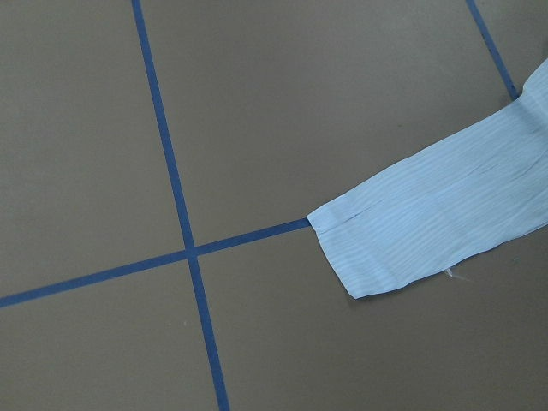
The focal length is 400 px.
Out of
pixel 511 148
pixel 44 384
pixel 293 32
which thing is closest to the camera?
pixel 44 384

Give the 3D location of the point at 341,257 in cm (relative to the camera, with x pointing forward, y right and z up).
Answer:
(41.5, 7.0, -5.2)

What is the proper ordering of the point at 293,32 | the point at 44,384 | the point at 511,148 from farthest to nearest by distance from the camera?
the point at 293,32
the point at 511,148
the point at 44,384

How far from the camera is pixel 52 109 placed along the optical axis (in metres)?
0.454

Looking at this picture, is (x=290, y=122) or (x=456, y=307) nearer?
(x=456, y=307)

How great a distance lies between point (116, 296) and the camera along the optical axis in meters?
0.405

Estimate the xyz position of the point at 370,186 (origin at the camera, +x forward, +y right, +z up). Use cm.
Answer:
(43.6, 10.5, 2.4)

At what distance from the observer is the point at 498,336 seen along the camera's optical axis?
399 mm

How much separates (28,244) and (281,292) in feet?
0.883

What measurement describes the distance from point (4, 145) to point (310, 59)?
14.21 inches

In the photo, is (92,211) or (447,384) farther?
(92,211)

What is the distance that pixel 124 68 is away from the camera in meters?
0.467

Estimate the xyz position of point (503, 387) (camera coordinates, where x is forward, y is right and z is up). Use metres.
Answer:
(0.388, 0.224, -0.176)

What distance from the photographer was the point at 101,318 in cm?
40.0

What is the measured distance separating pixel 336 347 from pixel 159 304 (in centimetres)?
18.3

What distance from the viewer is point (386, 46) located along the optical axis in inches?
18.78

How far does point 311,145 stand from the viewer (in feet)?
1.463

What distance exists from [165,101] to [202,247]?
6.89 inches

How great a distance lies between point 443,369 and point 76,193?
42.0 cm

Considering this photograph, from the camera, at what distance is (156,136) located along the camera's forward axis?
44.7 cm

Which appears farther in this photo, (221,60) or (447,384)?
(221,60)

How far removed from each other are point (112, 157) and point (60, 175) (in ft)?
0.193

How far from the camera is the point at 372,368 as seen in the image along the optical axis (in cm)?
39.1
